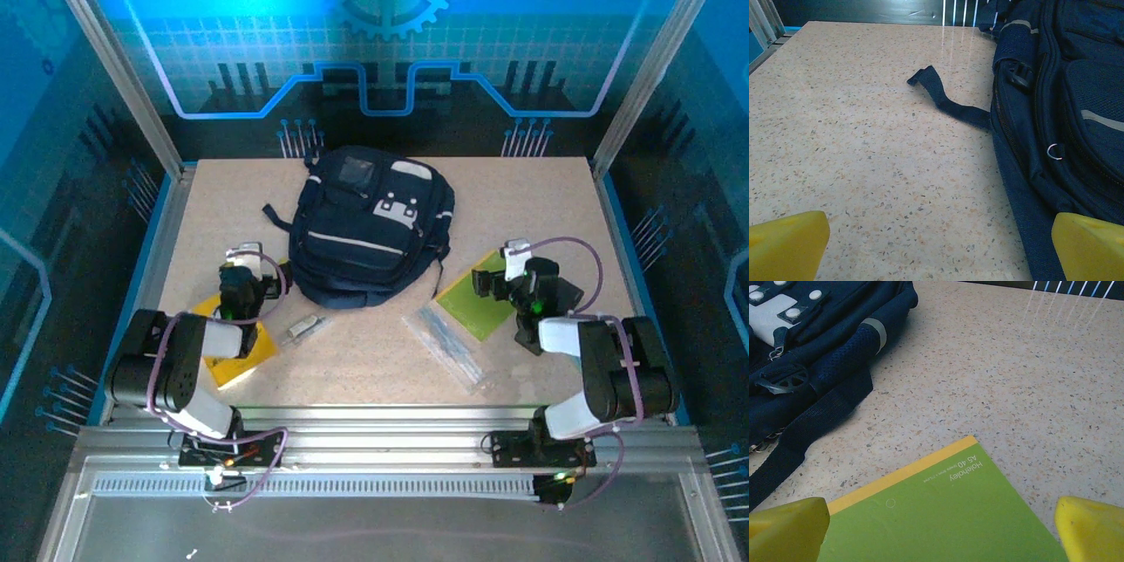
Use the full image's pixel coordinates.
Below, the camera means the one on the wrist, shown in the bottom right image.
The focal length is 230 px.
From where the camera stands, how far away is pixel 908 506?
0.159 meters

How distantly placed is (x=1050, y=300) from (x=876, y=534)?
0.406 meters

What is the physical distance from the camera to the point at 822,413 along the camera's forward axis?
19.1 centimetres

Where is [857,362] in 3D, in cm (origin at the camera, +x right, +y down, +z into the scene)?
(-7.4, -5.7, 21.2)

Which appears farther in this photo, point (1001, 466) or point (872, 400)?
point (872, 400)

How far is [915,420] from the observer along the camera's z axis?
0.209m

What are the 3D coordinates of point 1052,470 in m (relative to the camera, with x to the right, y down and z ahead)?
(0.092, 0.037, 0.182)

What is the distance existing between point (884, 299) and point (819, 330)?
83 mm

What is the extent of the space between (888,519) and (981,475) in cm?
7.4

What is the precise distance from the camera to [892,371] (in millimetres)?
249

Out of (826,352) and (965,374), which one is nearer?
(826,352)

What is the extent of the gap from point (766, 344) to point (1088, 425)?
317 millimetres

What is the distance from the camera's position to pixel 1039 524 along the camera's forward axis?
15.3 cm

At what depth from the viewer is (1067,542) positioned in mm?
86

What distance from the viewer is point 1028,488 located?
0.173 m

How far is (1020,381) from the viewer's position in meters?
0.244

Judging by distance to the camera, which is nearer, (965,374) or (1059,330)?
(965,374)
